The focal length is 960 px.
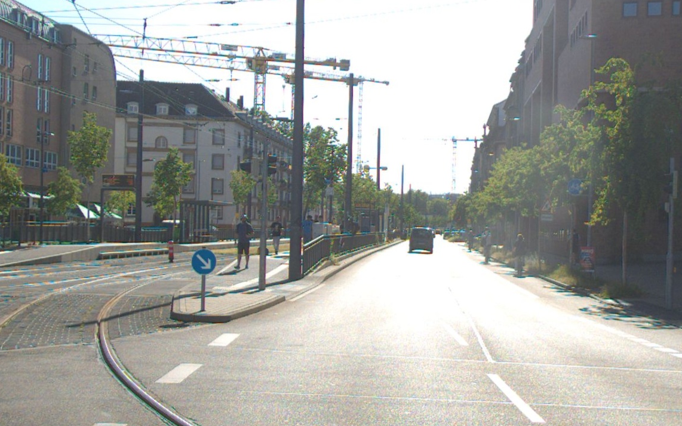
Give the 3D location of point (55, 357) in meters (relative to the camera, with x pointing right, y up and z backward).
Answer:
(-3.52, -1.70, -12.11)

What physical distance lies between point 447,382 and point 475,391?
0.71 metres

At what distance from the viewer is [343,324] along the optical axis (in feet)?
57.1

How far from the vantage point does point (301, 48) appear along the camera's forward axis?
29.2 metres

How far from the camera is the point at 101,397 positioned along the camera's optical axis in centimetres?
936

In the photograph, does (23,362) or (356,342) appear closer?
(23,362)

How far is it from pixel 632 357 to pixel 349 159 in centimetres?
4105

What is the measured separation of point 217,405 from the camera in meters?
9.04

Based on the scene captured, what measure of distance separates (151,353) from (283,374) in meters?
2.50

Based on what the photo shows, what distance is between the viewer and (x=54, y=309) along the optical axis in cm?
1931

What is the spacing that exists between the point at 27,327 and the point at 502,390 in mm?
8956

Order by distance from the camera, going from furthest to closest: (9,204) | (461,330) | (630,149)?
(9,204), (630,149), (461,330)

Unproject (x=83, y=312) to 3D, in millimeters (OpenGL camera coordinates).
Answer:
(-4913, -1828, -18785)

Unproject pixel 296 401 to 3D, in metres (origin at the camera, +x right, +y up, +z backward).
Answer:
(-0.42, -1.71, -9.20)

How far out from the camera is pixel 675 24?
4723 cm

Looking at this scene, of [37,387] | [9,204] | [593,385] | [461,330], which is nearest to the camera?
[37,387]

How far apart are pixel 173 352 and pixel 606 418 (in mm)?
6261

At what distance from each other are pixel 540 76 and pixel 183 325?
62376mm

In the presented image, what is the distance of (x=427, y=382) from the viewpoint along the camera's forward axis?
35.2 ft

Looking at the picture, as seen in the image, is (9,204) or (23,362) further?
(9,204)

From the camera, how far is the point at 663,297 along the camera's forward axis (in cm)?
2851

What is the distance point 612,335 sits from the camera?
17.0 meters

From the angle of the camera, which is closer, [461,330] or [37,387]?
[37,387]
